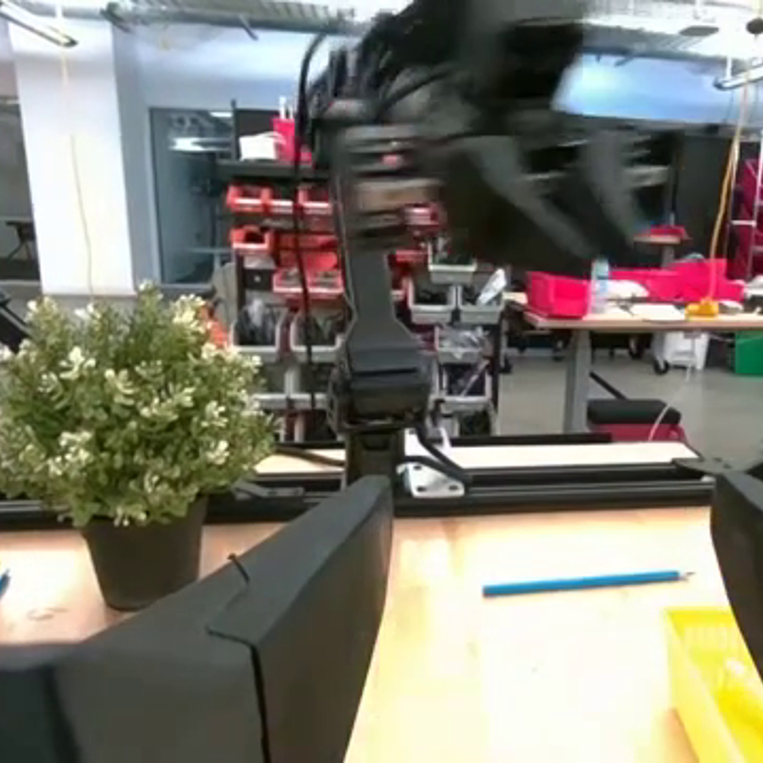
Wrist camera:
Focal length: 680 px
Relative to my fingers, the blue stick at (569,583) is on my right.
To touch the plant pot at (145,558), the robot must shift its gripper 24 centimetres to the left, 22 centimetres down and 29 centimetres forward.
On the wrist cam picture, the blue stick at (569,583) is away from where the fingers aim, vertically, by 28 centimetres down.
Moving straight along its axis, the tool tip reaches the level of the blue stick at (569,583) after 35 centimetres.
